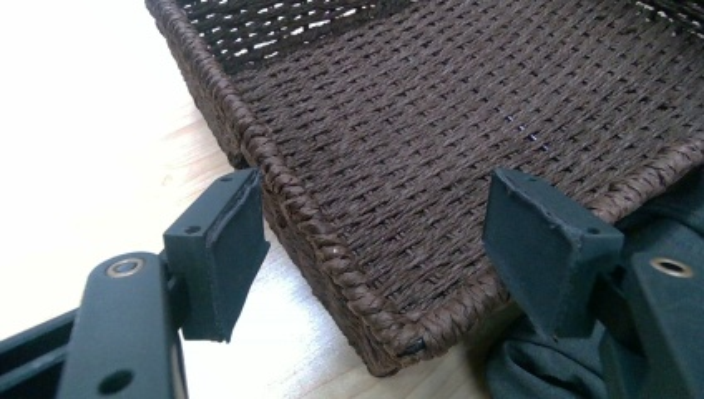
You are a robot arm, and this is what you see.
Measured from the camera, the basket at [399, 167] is 253mm away.
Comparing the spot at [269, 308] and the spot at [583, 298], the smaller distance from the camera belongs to the spot at [583, 298].
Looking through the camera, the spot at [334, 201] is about 241mm away.
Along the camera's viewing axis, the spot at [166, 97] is 290mm out.
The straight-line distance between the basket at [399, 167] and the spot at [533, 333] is 133mm.
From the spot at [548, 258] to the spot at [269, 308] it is 167mm.
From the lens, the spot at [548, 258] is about 82mm away.
